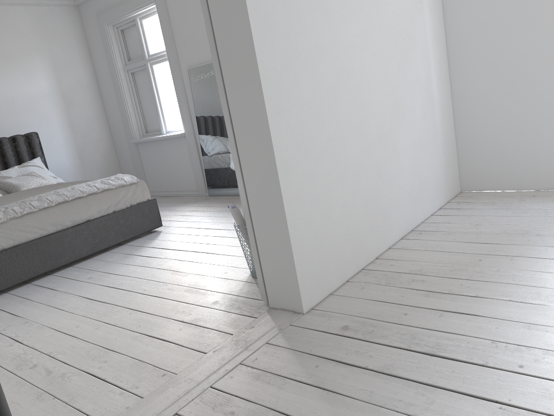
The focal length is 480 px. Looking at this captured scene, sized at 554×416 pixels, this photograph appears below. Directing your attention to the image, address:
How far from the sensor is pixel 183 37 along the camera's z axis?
5.55m

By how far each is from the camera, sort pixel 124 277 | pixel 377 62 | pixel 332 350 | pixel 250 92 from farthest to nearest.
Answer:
pixel 124 277 > pixel 377 62 > pixel 250 92 > pixel 332 350

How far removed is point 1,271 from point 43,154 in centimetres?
260

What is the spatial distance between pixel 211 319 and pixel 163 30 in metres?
4.29

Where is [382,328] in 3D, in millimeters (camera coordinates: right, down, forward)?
(460, 533, 2096)

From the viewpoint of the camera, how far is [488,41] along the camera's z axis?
11.7ft

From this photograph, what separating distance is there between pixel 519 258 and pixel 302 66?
1510 mm

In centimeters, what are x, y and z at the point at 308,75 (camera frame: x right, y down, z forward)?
(15, -65, 238)

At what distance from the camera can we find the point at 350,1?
106 inches

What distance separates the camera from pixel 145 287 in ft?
10.4

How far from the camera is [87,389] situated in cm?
205

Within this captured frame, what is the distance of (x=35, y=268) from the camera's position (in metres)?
3.76

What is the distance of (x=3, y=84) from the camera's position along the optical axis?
5.93m

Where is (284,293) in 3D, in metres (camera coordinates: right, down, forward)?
(0.04, 0.44, 2.42)

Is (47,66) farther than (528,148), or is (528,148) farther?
(47,66)

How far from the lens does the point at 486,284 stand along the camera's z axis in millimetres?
2320

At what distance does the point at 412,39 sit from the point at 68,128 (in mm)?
4995

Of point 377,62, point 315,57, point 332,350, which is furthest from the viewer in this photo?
point 377,62

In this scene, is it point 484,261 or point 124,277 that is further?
point 124,277

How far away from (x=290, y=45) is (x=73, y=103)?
17.2 ft

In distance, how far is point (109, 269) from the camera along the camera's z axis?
3728mm

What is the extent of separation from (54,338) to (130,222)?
1.87 m

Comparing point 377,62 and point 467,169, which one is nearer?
point 377,62
